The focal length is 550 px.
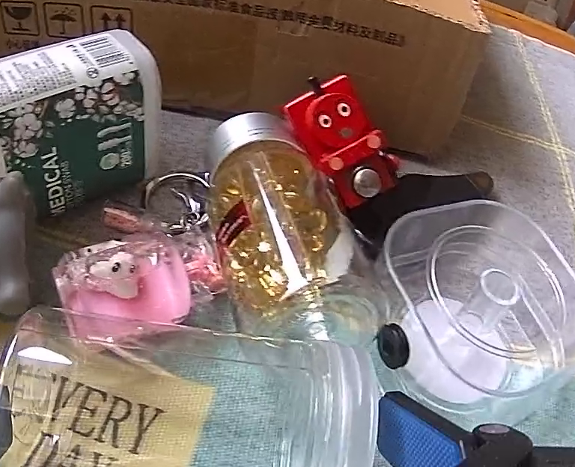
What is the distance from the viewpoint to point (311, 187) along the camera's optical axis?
19.0cm

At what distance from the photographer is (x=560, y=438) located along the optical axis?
0.600 feet

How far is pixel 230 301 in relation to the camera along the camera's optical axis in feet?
0.611

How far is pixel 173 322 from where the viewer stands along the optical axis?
17.2 centimetres

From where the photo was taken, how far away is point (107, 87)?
0.183 meters

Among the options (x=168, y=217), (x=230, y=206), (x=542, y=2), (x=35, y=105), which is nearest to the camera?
(x=35, y=105)

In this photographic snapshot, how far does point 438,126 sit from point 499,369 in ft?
0.393

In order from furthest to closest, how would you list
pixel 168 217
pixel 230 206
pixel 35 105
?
pixel 168 217, pixel 230 206, pixel 35 105

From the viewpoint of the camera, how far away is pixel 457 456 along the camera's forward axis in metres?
0.096

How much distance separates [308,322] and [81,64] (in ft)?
0.383

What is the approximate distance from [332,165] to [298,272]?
0.051 meters

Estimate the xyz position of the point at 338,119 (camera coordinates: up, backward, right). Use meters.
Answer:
(0.042, -0.202, 0.019)

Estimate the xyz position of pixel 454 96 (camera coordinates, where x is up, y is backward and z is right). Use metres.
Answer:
(0.062, -0.242, 0.077)

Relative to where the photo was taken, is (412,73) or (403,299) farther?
(412,73)

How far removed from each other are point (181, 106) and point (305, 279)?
0.438 feet

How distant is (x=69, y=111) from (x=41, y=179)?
29mm

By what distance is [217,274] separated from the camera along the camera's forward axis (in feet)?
0.598

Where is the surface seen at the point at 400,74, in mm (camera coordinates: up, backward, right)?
(70, -237, 51)

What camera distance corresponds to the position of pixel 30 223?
6.48 inches

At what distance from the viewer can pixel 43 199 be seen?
0.633 ft

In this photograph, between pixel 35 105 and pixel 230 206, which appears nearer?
pixel 35 105

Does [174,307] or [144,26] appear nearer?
[174,307]

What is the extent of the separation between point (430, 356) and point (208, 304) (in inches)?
2.97
